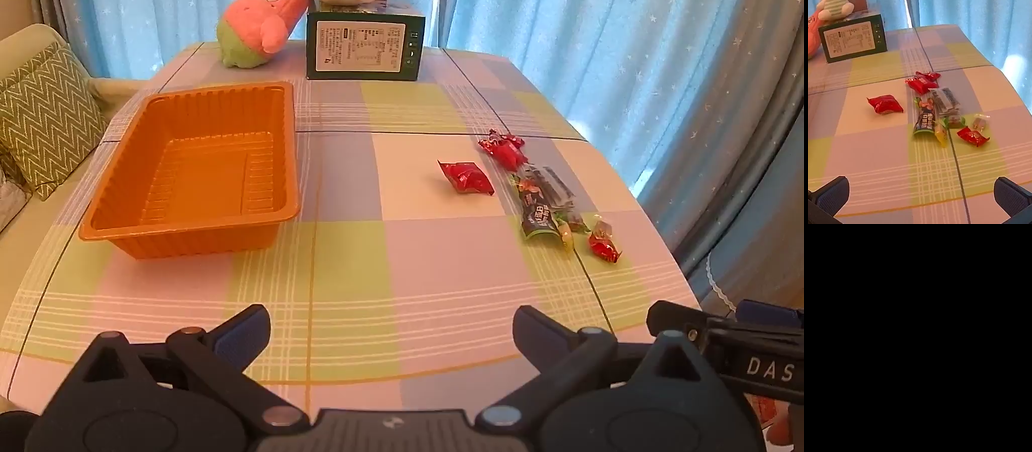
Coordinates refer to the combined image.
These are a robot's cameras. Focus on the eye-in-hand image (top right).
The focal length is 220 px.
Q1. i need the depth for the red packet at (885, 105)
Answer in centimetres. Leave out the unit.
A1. 43.8

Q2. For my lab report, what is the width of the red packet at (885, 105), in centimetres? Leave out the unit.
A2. 3.7

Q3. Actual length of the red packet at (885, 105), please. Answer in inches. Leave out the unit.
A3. 2.2

